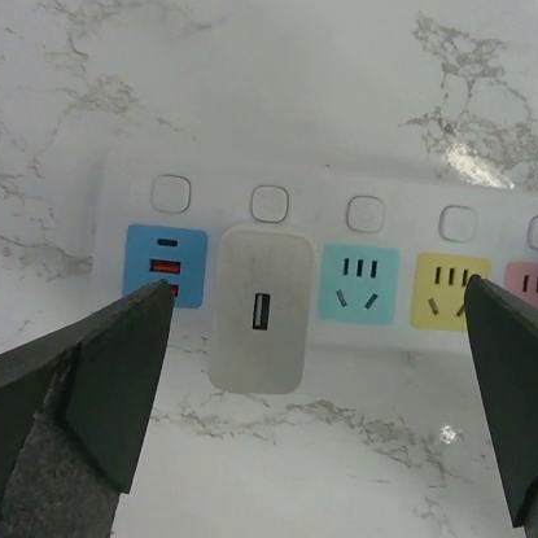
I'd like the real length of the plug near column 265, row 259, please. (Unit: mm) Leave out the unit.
55
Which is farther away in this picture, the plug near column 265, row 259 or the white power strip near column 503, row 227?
white power strip
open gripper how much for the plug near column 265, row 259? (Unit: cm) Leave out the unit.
3.0
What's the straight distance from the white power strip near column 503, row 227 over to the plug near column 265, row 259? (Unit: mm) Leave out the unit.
119
